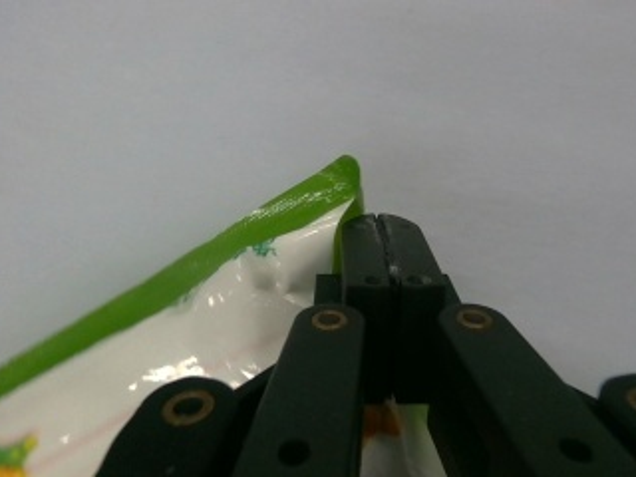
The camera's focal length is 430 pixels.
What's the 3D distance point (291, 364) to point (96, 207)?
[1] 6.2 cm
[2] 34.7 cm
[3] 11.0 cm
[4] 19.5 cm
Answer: [3] 11.0 cm
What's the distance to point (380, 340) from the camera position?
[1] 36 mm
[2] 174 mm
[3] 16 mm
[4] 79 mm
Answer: [4] 79 mm
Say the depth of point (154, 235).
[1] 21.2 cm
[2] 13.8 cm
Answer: [2] 13.8 cm
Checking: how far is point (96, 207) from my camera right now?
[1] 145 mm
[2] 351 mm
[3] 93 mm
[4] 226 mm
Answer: [1] 145 mm
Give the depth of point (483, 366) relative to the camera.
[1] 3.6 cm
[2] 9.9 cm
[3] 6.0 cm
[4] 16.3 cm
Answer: [3] 6.0 cm
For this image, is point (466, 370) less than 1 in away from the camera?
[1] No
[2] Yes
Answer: [1] No
